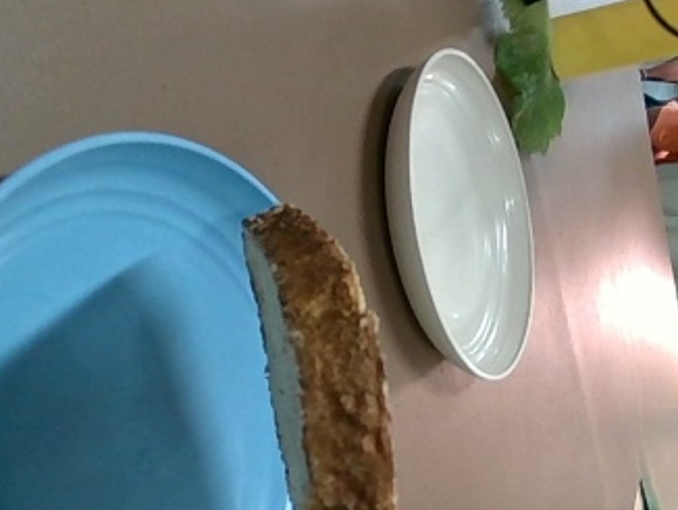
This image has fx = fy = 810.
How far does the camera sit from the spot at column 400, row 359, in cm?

43.0 cm

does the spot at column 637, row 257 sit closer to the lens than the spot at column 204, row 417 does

no

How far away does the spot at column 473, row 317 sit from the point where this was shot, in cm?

51.2 cm

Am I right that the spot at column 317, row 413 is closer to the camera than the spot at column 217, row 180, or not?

yes

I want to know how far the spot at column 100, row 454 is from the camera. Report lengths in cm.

23.7 cm

